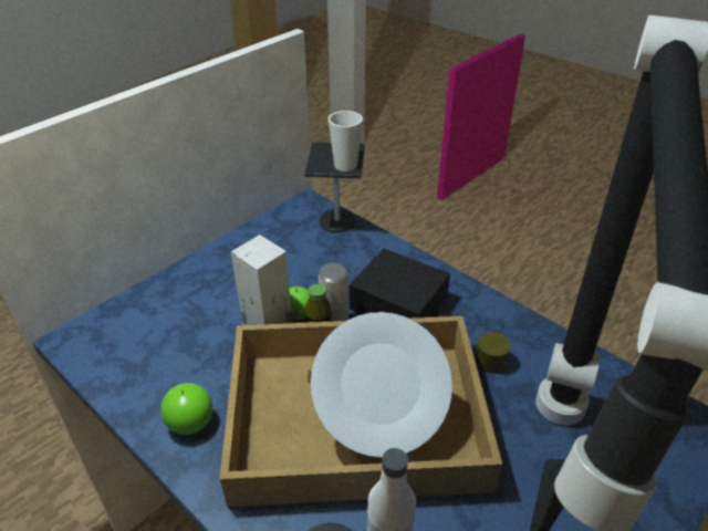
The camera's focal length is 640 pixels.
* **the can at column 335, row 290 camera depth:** 1.15 metres
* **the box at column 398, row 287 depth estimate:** 1.22 metres
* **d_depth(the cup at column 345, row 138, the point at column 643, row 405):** 0.74 metres
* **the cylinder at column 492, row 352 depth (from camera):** 1.12 metres
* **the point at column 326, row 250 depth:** 1.41 metres
